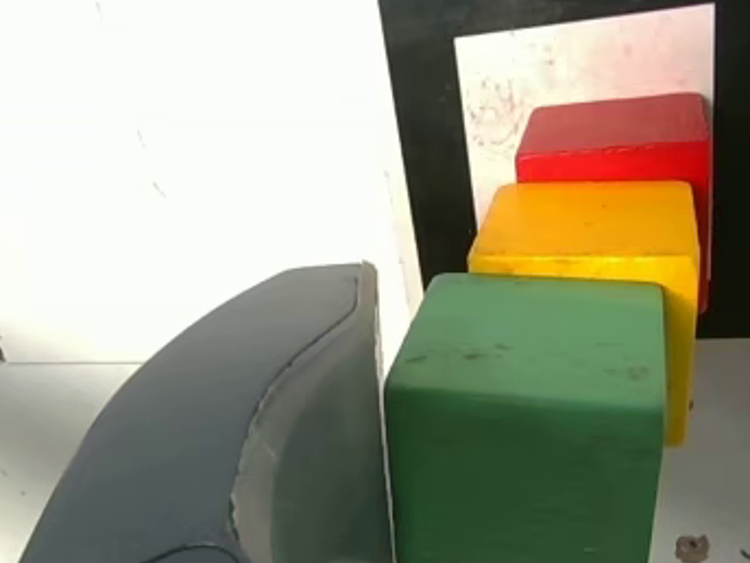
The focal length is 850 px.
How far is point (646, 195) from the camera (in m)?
0.171
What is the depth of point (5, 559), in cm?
37.0
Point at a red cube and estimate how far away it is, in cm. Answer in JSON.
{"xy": [644, 138], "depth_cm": 18.0}
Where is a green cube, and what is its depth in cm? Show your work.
Location: (513, 411)
Edges: (387, 424), (661, 448)
Apparent span = √((661 - 387)² + (448 - 424)²) = 275 px
Physical span ≈ 3.8 cm
Distance from the camera = focal length × physical span / apparent span = 850 × 3.8 / 275 = 11.7 cm
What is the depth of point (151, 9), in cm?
23.1
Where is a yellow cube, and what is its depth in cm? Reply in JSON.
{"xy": [624, 230], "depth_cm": 15.8}
